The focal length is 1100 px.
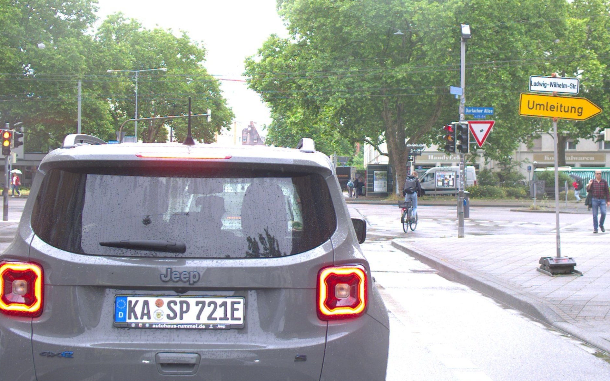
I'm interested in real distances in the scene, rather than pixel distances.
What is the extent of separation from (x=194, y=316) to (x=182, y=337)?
0.33 ft

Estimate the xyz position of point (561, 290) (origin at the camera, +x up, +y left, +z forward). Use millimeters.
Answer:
(-1305, -3357, 14471)

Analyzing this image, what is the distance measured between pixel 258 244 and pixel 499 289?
11158mm

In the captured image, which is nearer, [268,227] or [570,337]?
[268,227]

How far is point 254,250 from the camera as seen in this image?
4.42 meters

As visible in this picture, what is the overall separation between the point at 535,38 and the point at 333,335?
68.1 meters

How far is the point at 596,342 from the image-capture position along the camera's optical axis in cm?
1058

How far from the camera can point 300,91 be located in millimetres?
74289

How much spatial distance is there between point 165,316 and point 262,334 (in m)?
0.39

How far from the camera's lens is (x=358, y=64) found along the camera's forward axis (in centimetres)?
7204

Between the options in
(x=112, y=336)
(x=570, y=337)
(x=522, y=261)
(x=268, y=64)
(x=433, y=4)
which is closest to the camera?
(x=112, y=336)

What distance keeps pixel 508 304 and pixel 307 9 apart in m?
59.1

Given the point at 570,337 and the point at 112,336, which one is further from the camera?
the point at 570,337

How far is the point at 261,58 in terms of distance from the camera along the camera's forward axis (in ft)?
248

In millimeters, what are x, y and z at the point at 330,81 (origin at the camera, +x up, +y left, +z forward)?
(7000, -1665, 71704)

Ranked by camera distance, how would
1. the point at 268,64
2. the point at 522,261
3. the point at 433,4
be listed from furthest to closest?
1. the point at 268,64
2. the point at 433,4
3. the point at 522,261

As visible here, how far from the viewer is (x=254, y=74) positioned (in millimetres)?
76834

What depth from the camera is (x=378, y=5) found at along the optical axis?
2788 inches

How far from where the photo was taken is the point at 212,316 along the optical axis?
14.5ft

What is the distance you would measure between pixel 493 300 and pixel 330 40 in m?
58.7

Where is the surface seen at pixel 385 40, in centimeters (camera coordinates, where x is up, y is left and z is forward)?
(964, -521, 7127)

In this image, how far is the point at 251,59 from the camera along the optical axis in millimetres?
76655

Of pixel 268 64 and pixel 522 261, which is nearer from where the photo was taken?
pixel 522 261
